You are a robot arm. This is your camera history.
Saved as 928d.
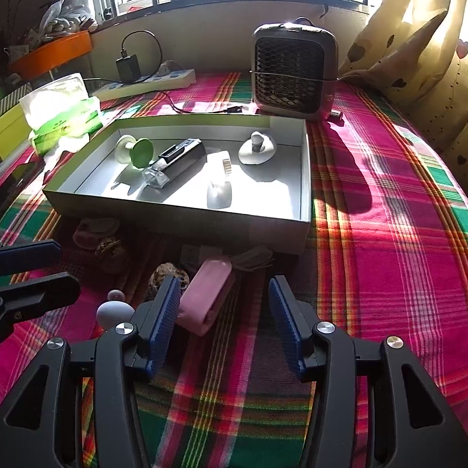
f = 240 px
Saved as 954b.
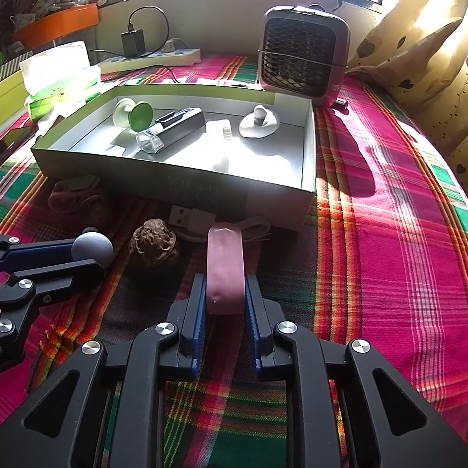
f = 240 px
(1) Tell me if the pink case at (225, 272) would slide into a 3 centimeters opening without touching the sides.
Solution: Yes
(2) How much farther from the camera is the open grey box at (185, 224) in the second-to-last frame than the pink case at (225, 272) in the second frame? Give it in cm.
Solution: 5.6 centimeters
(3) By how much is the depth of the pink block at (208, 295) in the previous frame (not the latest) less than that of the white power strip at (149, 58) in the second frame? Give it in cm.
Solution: 28.5 centimeters
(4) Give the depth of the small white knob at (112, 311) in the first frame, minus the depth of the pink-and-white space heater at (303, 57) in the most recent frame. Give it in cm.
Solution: -11.0 centimeters
